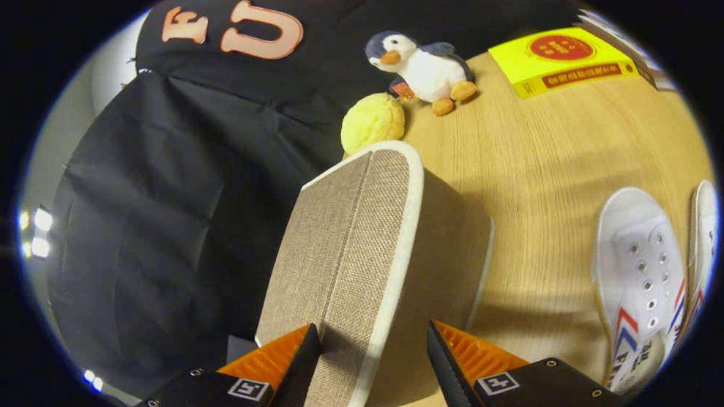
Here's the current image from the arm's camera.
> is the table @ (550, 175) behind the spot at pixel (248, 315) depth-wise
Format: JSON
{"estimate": false}
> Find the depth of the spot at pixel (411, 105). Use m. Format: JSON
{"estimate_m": 0.523}
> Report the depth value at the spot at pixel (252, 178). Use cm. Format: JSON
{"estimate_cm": 98.7}
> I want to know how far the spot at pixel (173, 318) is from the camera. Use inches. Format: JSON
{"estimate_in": 25.9}
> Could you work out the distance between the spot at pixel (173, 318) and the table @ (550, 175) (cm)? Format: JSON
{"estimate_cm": 124.8}
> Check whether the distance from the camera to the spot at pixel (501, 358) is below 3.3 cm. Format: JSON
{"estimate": false}
